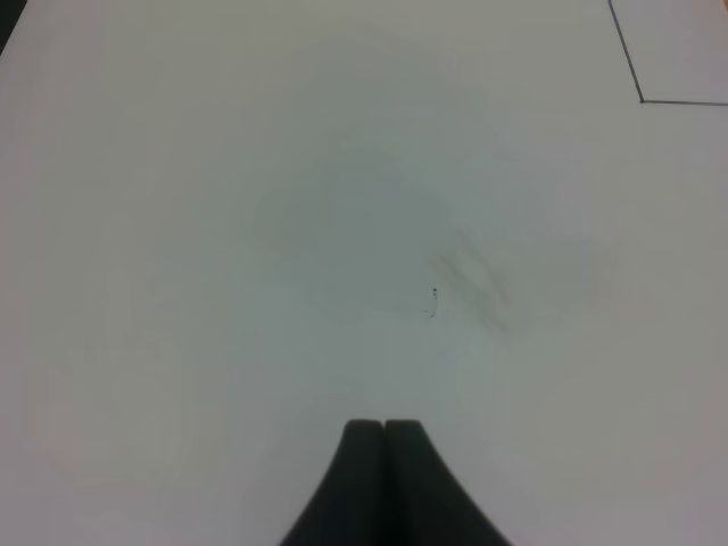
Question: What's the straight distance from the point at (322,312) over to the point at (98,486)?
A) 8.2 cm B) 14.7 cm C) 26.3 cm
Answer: B

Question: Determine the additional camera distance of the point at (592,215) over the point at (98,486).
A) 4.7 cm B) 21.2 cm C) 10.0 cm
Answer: C

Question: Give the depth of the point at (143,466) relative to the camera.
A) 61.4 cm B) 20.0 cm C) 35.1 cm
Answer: C

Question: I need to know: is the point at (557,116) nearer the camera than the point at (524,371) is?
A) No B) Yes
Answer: A

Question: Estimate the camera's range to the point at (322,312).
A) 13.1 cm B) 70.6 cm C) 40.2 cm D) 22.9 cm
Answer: C

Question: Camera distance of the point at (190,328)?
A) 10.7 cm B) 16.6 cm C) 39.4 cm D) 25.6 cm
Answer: C

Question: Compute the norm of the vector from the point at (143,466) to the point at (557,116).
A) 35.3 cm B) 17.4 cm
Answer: A

